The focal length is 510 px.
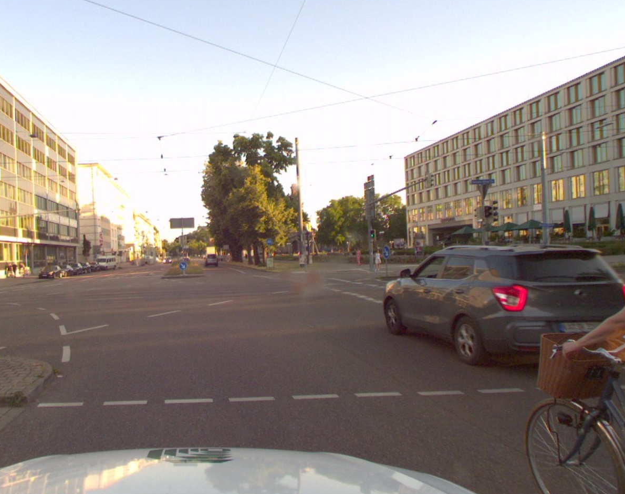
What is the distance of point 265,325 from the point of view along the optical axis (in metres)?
11.1

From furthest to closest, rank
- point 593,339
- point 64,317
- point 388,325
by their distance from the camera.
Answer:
point 64,317 → point 388,325 → point 593,339

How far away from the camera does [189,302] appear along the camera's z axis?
1599 cm

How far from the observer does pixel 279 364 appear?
7.34 m

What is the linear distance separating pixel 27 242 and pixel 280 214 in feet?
113

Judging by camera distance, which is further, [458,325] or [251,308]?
[251,308]

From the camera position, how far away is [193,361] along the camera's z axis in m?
7.44

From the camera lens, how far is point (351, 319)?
1206 cm

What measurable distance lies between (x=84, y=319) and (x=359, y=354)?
7310 mm

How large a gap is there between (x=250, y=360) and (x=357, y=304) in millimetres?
7901

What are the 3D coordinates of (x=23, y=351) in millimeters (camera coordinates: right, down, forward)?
(-4956, 1800, 7899)

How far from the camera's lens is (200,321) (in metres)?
11.4

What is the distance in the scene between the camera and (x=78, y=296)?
62.8 ft

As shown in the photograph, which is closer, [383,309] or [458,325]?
[458,325]

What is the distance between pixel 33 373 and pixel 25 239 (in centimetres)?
6119

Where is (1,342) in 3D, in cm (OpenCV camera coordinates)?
(-604, 186, 884)

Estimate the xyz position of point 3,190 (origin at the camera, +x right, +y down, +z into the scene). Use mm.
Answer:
(-35041, -6487, 51837)

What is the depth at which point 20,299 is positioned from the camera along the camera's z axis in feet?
62.8

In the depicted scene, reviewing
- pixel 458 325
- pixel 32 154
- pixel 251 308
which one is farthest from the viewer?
pixel 32 154

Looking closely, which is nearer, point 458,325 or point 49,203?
point 458,325

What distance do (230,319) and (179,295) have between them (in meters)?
7.77

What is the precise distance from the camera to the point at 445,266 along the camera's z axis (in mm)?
9026

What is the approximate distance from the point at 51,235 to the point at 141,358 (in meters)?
72.5
